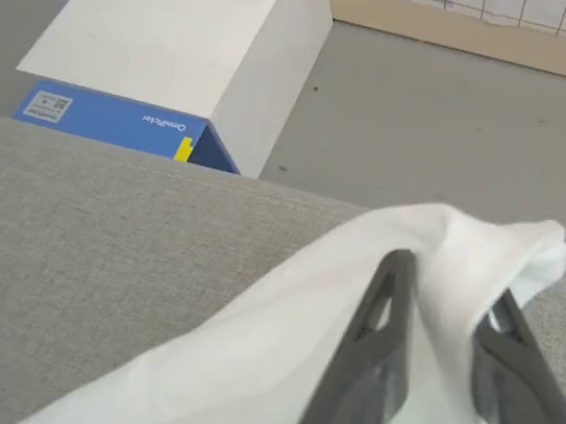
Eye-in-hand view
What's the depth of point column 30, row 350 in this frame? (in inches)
8.3 in

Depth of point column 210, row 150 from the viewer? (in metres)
0.547 m

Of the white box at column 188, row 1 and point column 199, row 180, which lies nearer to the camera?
Point column 199, row 180

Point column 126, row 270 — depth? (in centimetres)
22.4 cm

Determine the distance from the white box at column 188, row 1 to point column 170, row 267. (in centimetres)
45.9 cm

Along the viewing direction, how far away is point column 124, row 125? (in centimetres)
54.3 cm

